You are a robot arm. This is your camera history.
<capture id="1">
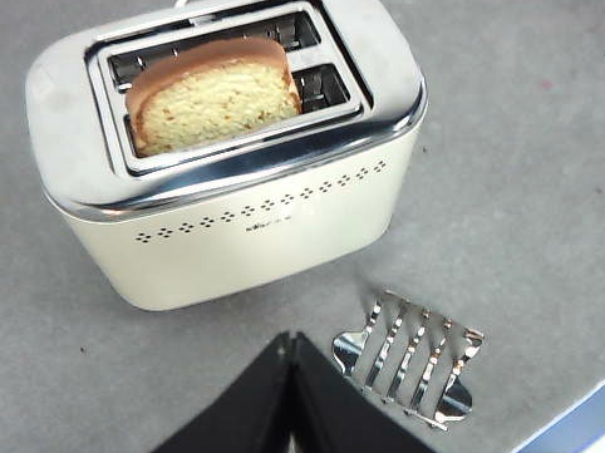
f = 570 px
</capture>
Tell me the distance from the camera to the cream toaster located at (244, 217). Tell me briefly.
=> Close to 35.8 centimetres.
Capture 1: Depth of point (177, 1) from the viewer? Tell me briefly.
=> It's 62.2 centimetres away.
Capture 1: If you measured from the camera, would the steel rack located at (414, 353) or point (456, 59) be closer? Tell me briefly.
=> The steel rack located at (414, 353) is closest.
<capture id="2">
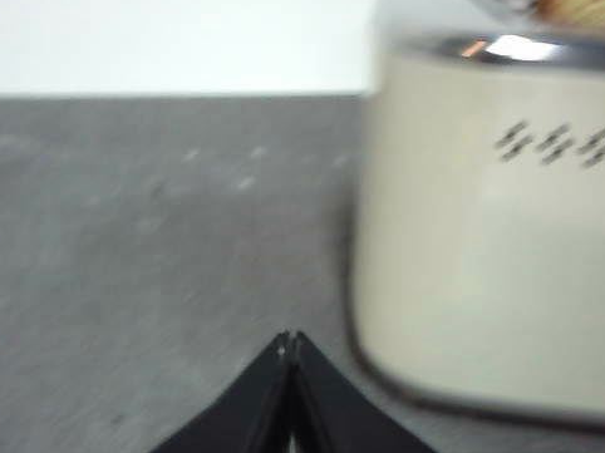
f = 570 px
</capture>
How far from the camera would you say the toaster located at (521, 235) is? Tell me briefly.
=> 21.1 centimetres, roughly.
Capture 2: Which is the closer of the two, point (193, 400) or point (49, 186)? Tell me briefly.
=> Point (193, 400) is the nearer one.
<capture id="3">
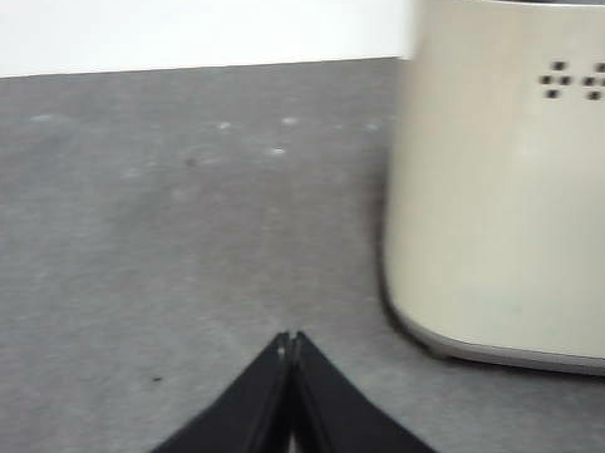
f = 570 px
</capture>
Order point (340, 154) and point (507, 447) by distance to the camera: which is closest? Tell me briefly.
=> I'd say point (507, 447).
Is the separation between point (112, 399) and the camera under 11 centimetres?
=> Nope
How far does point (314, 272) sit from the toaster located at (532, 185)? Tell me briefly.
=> It comes to 16.0 centimetres.
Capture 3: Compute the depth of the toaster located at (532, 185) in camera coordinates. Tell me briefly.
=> About 21.2 centimetres.
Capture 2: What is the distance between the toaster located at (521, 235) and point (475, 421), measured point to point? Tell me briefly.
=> It comes to 10.7 centimetres.
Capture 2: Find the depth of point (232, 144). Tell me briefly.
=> That's 56.9 centimetres.
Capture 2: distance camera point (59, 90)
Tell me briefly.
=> It's roughly 69.1 centimetres from the lens.
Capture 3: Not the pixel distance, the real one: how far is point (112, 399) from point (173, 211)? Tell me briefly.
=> Best guess: 17.4 centimetres.
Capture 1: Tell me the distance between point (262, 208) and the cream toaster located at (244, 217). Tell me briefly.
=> The distance is about 1.3 centimetres.
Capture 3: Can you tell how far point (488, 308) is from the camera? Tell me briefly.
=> It's 24.6 centimetres away.
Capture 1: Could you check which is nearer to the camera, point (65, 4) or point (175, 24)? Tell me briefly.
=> The closer one is point (175, 24).
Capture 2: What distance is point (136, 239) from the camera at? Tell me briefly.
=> Depth: 40.9 centimetres.
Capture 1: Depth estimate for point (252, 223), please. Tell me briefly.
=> I'd say 37.1 centimetres.
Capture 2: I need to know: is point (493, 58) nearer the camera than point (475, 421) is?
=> Yep
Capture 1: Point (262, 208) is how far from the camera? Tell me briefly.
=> About 35.7 centimetres.
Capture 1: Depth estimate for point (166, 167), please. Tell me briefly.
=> Approximately 32.3 centimetres.
